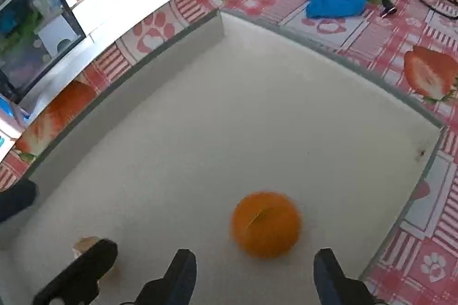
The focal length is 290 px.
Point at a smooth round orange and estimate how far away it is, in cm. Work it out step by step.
Location: (265, 221)
Endpoints: (231, 225), (300, 225)
Size in pixels = 300 − 231 = 69 px
Real size ≈ 3.6 cm
Distance from the camera = focal length × real size / size in pixels = 290 × 3.6 / 69 = 15.1 cm
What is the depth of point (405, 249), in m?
0.154
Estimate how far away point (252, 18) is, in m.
0.210
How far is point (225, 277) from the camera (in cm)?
15.4
